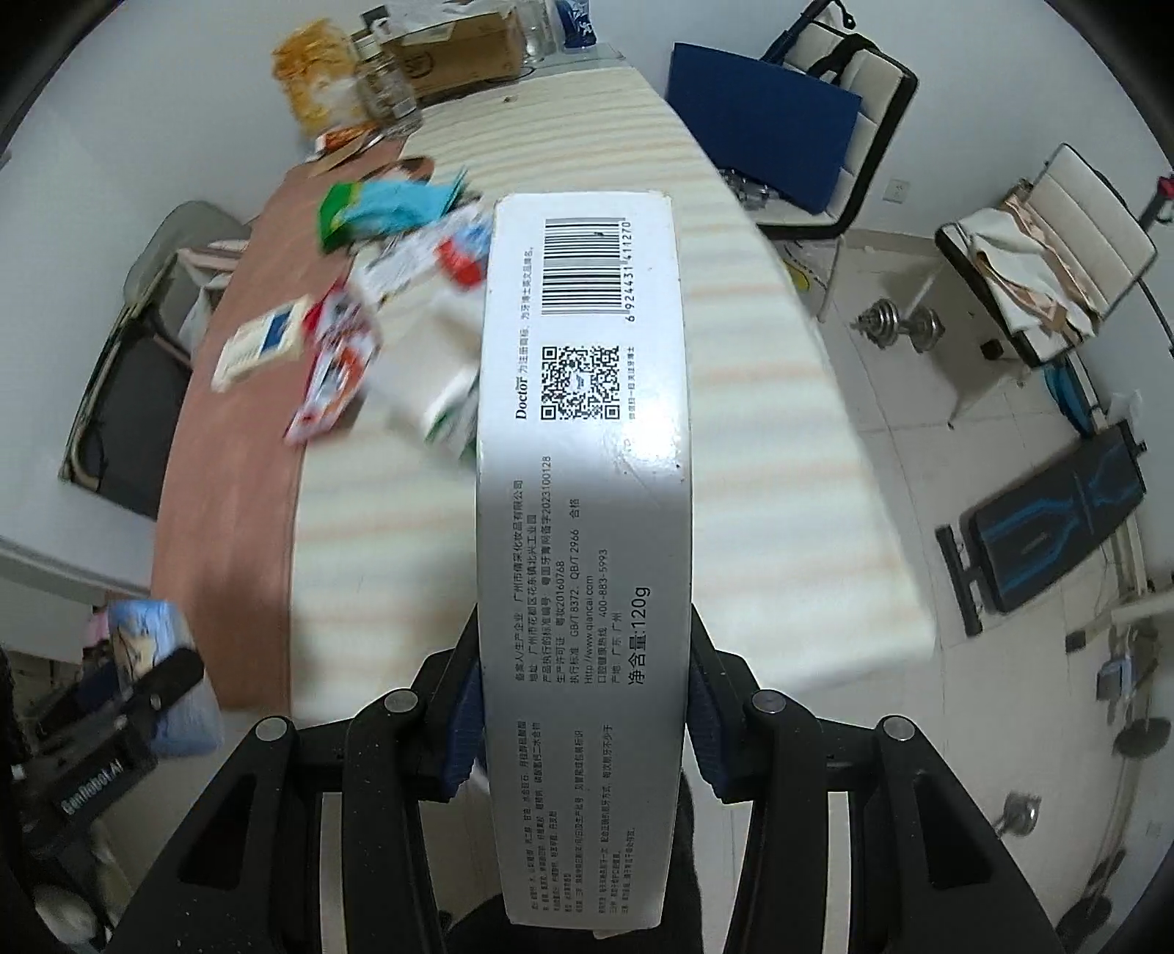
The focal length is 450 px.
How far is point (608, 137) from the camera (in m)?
0.421
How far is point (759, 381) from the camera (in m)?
0.289
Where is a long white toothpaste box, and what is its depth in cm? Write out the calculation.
Pixel: (585, 498)
Endpoints: (478, 561), (690, 561)
Size in pixels = 690 − 478 = 212 px
Actual size ≈ 4.5 cm
Depth = focal length × actual size ÷ size in pixels = 450 × 4.5 ÷ 212 = 9.6 cm
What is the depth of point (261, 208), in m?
0.844
